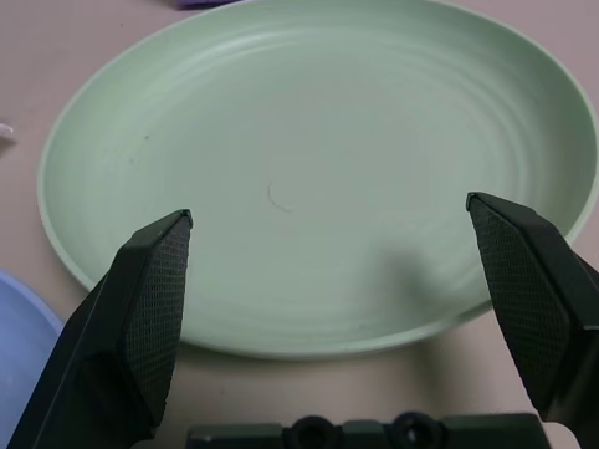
(1) Compute the norm of the vector from the green plate at pixel (x=324, y=163) to the spot at pixel (x=363, y=212).
a. 1 cm b. 3 cm c. 2 cm
Solution: b.
(2) I'd like to know the distance between the spot at pixel (x=398, y=108) and the spot at pixel (x=113, y=44).
a. 4 cm b. 9 cm c. 19 cm
Solution: c.
(3) farther from camera: the spot at pixel (x=363, y=212) or the spot at pixel (x=313, y=319)?
a. the spot at pixel (x=363, y=212) b. the spot at pixel (x=313, y=319)
Solution: a.
(4) Roughly how much farther back than the spot at pixel (x=544, y=72) is the spot at pixel (x=113, y=44)?
a. 23 cm b. 2 cm c. 5 cm d. 11 cm
Solution: d.
(5) For this image, determine the depth of the green plate at pixel (x=324, y=163).
a. 20 cm b. 35 cm
Solution: a.
(6) Who is nearer to the camera, the spot at pixel (x=398, y=108) or the spot at pixel (x=231, y=316)?
a. the spot at pixel (x=231, y=316) b. the spot at pixel (x=398, y=108)
Solution: a.
(7) depth of the spot at pixel (x=254, y=80)
a. 6 cm b. 49 cm c. 24 cm d. 12 cm
Solution: c.
